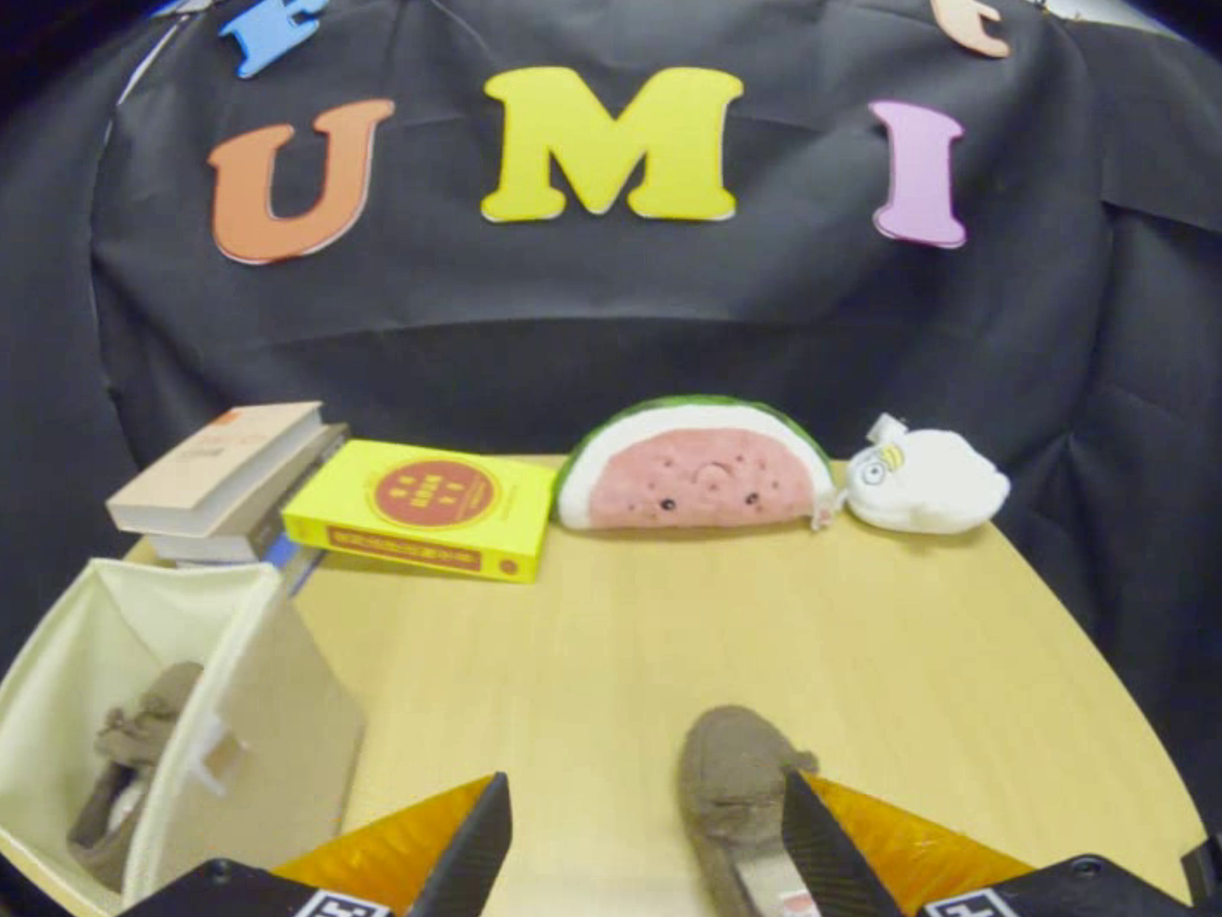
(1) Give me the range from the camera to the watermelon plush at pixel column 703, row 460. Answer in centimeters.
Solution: 56.6 cm.
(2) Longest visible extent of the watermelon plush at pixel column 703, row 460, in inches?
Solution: 11.2 in.
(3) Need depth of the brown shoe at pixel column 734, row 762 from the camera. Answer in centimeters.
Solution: 28.4 cm.
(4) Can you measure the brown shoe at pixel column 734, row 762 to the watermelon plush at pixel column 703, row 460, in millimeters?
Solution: 367 mm.
